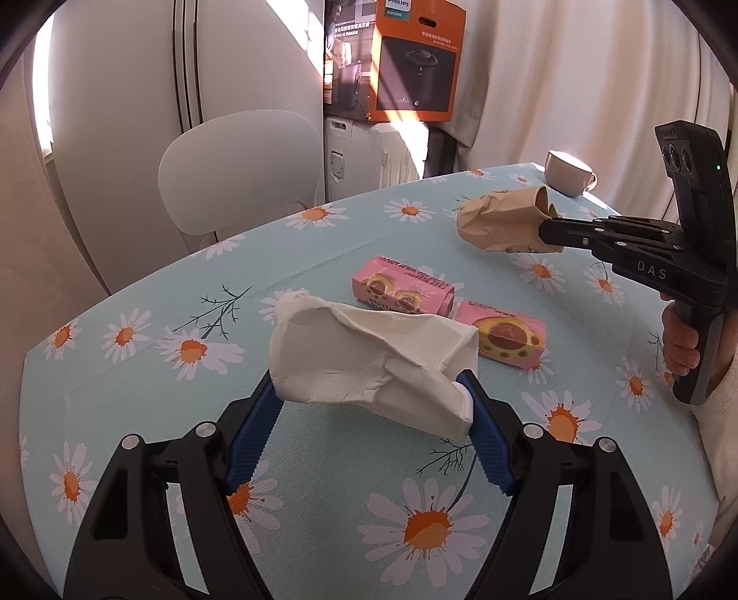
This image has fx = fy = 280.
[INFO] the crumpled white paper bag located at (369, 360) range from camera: 4.1 inches
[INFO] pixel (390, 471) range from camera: 4.9 inches
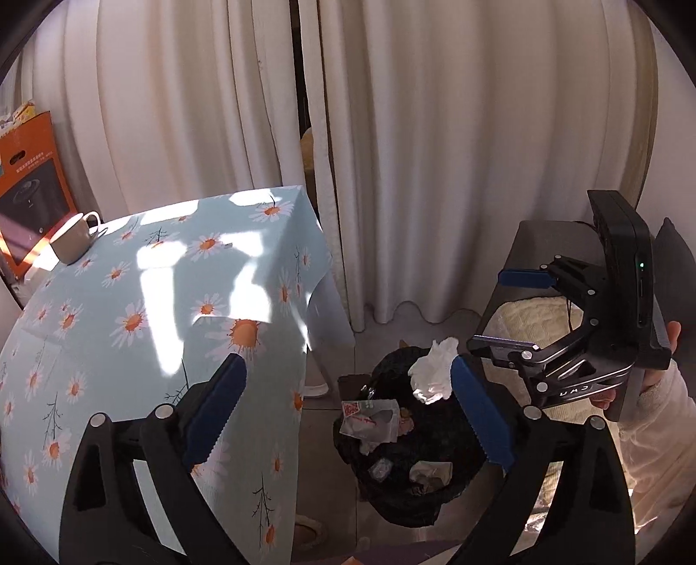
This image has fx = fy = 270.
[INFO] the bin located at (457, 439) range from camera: 17.3 inches
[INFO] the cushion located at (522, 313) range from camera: 23.9 inches
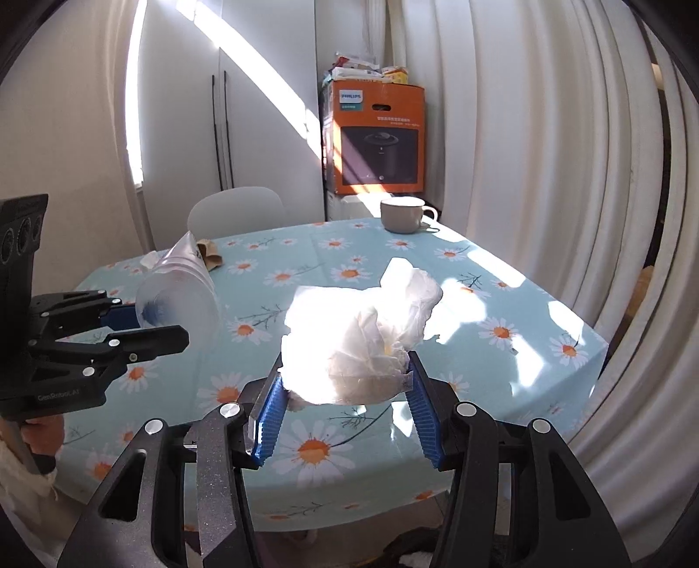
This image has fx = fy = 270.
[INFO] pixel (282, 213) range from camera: 39.4 inches
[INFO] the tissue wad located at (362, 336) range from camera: 3.9 inches
